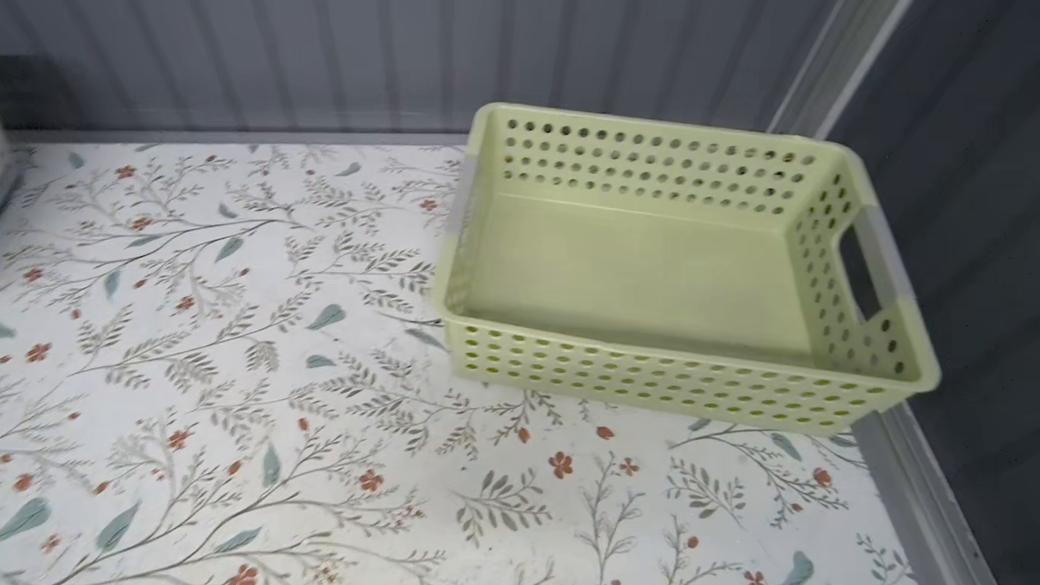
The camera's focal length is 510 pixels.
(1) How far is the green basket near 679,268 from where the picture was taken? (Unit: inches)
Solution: Roughly 16.9 in from the viewpoint.
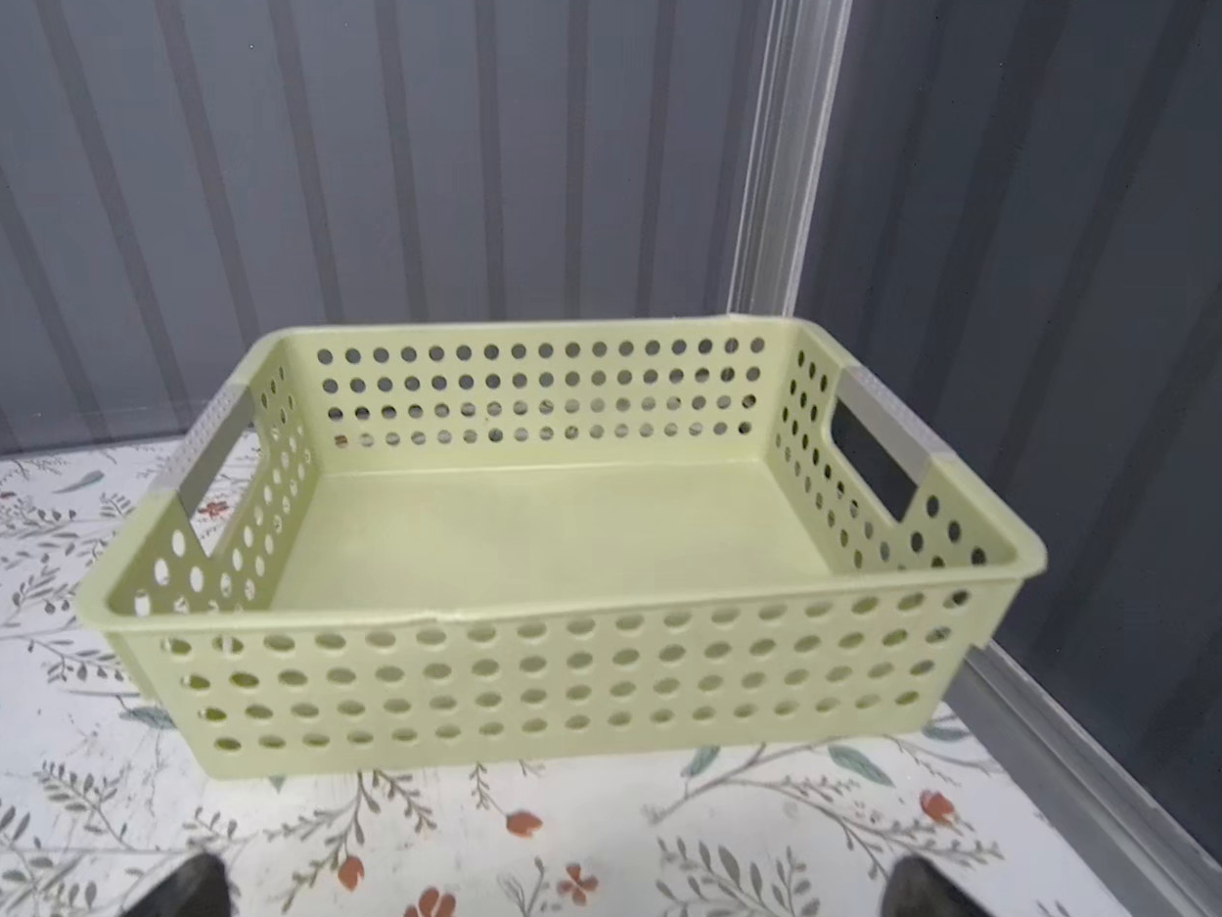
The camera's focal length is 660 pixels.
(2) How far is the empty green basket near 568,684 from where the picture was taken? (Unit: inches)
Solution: Roughly 8.4 in from the viewpoint.
